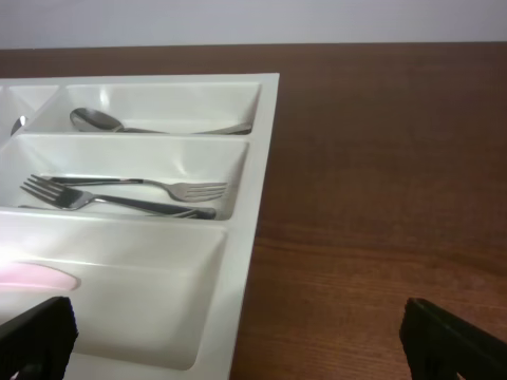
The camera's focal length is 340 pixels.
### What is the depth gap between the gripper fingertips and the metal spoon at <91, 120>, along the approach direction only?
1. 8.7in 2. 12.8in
2

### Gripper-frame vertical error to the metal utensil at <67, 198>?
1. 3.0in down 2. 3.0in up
1

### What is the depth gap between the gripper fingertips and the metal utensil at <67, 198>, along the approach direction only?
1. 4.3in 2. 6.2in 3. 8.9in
3

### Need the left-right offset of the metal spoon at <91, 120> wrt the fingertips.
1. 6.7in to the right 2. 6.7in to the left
2

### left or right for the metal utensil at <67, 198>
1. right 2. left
2

